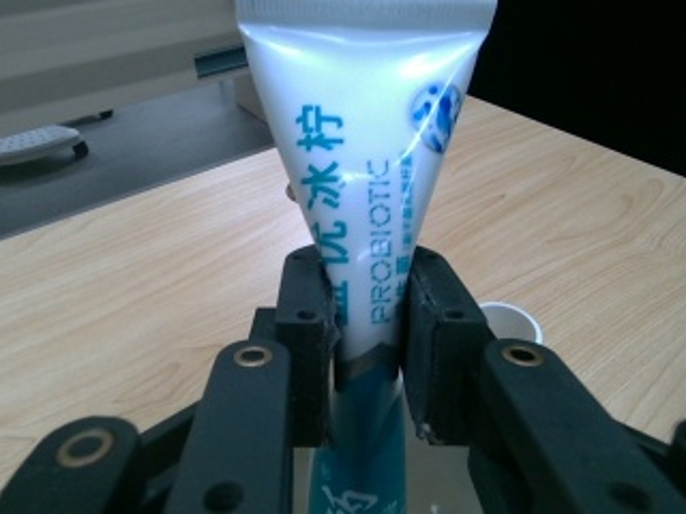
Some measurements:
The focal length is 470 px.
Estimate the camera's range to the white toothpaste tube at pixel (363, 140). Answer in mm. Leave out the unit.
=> 79
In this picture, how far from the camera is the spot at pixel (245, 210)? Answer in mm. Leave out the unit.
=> 358
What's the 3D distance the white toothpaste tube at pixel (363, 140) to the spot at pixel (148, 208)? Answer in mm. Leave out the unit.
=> 323
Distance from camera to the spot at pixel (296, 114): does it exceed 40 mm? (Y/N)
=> Y
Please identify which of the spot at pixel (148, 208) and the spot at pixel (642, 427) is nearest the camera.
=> spot at pixel (642, 427)
